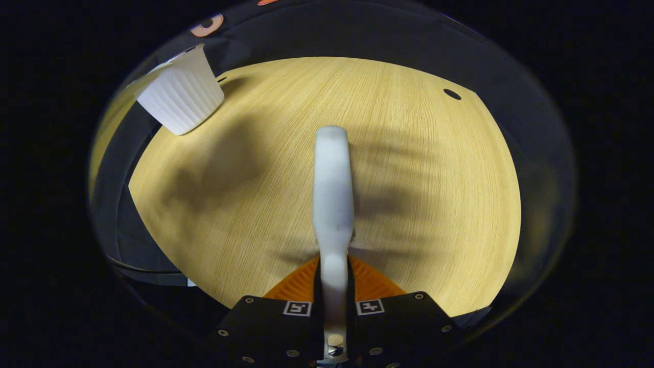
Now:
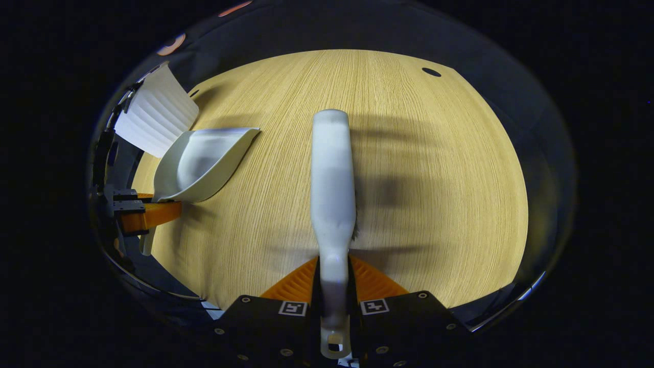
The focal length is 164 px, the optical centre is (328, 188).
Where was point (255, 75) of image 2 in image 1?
[282, 72]
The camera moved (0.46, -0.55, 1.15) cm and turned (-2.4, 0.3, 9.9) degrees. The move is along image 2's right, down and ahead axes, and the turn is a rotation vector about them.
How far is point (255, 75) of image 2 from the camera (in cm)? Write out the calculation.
Same point in image 1: (282, 72)
Lens distortion: too large to triangulate
Estimated depth ≈ 26.1 cm
